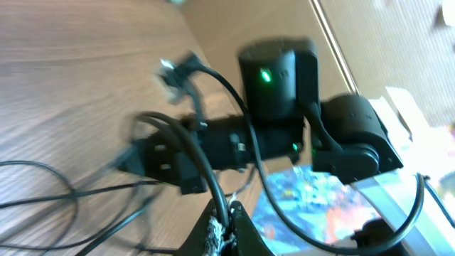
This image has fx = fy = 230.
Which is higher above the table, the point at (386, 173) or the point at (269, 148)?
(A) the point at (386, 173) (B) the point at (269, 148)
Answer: (A) the point at (386, 173)
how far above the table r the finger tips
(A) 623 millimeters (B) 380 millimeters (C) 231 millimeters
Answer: (B) 380 millimeters
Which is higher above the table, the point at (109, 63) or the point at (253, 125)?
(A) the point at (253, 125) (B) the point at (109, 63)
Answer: (A) the point at (253, 125)
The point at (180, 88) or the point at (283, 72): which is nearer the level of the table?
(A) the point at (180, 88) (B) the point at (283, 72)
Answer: (A) the point at (180, 88)
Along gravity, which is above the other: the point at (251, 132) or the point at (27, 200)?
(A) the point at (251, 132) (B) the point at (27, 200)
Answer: (A) the point at (251, 132)
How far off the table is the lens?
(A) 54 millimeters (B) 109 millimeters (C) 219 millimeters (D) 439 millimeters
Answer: (D) 439 millimeters
